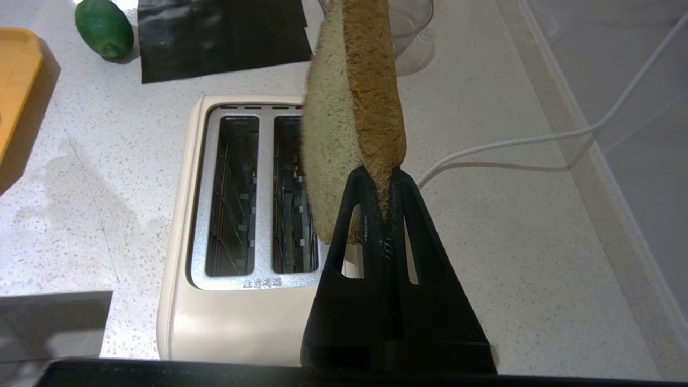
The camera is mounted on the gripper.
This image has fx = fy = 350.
**Is it the spot at (210, 48) or the spot at (133, 230) that's farther from the camera?**
The spot at (210, 48)

**Is the gap between the camera and the spot at (130, 206) smaller than 210 millimetres? (yes/no)**
No

**Please tell me the depth of the spot at (164, 212) as seen from the camera.**
About 406 millimetres

**Tell me the distance from the viewpoint to the spot at (188, 107).**
About 480 millimetres

**Quick one: depth of the spot at (201, 81)?**
About 505 millimetres

**Checking: how far is the spot at (74, 122) from my camera right now?**
About 448 millimetres

